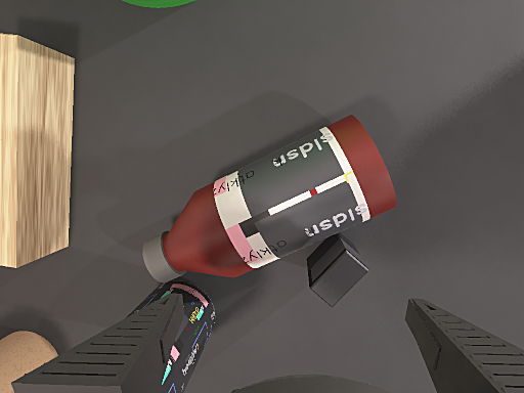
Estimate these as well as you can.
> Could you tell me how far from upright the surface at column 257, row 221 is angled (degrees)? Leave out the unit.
89
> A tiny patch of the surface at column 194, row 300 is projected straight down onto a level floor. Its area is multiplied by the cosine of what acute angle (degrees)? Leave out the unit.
90
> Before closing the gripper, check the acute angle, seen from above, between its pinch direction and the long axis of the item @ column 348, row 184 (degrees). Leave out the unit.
27
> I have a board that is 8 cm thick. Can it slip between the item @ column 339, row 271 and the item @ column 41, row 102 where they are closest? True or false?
true
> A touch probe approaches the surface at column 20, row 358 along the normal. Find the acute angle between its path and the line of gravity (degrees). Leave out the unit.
88
